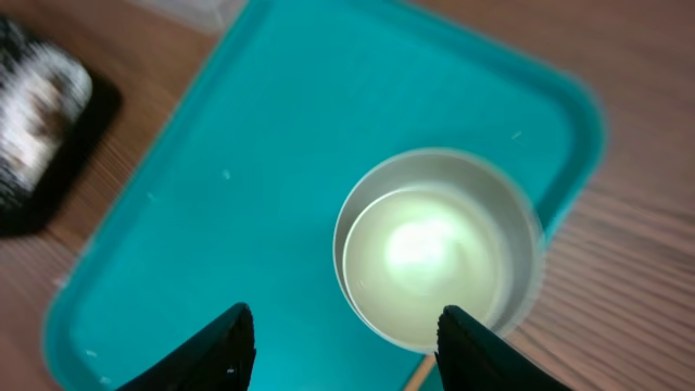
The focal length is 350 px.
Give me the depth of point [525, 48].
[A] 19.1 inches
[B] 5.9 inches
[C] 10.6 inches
[C]
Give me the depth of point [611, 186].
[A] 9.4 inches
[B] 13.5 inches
[A]
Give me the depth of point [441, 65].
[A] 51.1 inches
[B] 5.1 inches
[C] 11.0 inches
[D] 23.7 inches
[C]
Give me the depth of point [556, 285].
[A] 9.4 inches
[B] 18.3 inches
[A]
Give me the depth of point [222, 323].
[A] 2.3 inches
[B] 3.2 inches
[B]
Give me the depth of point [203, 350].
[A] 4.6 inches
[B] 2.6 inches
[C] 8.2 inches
[B]
